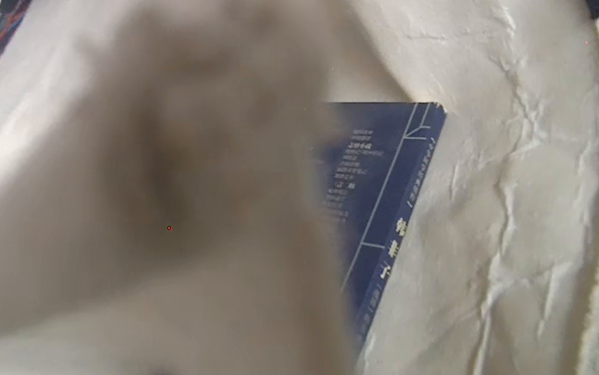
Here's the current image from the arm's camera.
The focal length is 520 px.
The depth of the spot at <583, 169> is 0.166 metres.
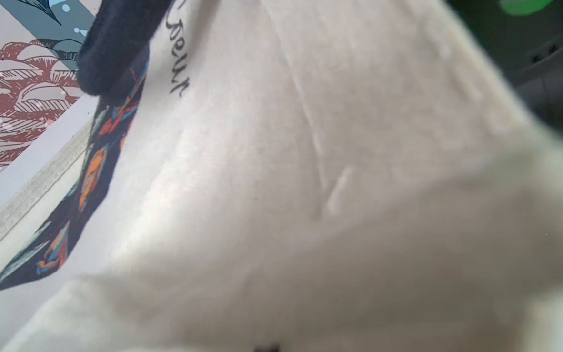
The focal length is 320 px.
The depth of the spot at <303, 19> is 0.063 metres.
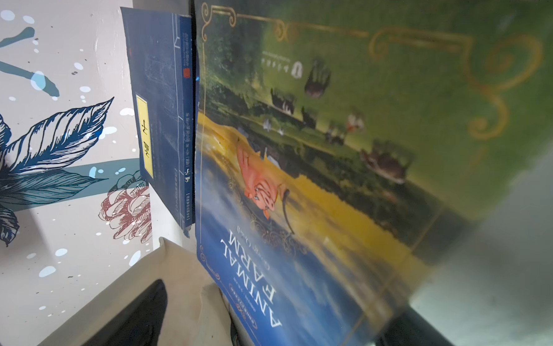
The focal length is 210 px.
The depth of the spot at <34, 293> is 0.529 metres.
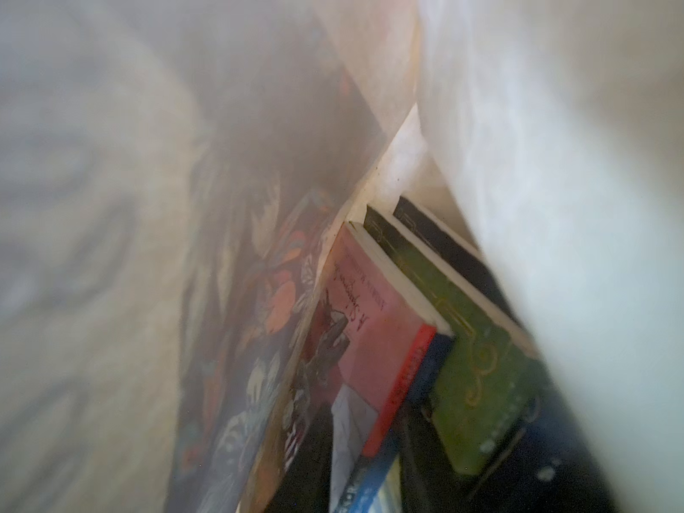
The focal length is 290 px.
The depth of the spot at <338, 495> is 0.101 metres.
